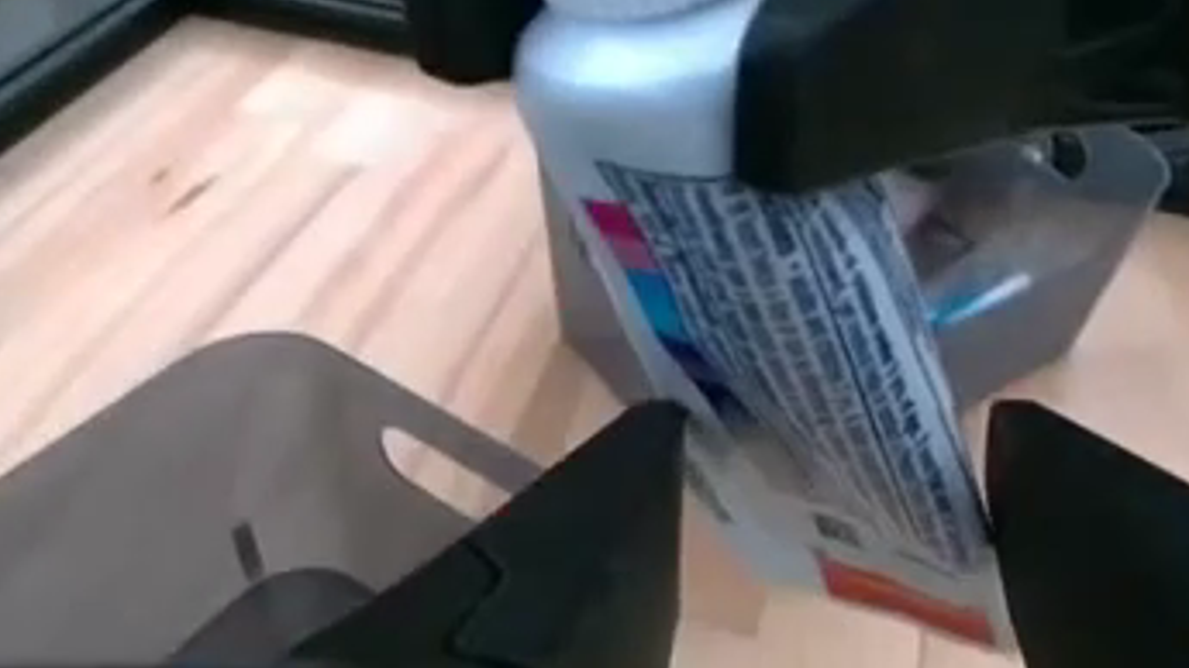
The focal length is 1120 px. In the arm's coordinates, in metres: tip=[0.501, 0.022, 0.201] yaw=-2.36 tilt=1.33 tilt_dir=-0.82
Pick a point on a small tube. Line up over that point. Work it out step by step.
Small tube: at (666, 87)
Where the gripper would land: (842, 459)
Error right in the image ≈ -0.020 m
Error up in the image ≈ -0.018 m, ignoring height (the point only appears above the landing spot because of the viewpoint)
Image right, in the arm's axes = (cos(yaw), sin(yaw)) = (cos(-2.36), sin(-2.36)) = (-0.710, -0.704)
Image up, in the arm's axes = (-sin(yaw), cos(yaw)) = (0.704, -0.710)
Move = error right × image right + error up × image up = -0.020 × (-0.710, -0.704) + (-0.018) × (0.704, -0.710) = (0.002, 0.027) m
Goal = tip + move = (0.501, 0.022) + (0.002, 0.027) = (0.503, 0.049) m
Distance to move = √(0.002² + 0.027²) = 0.027 m
Lined up already (within 0.02 m)? 0.027 ≥ 0.02, so no
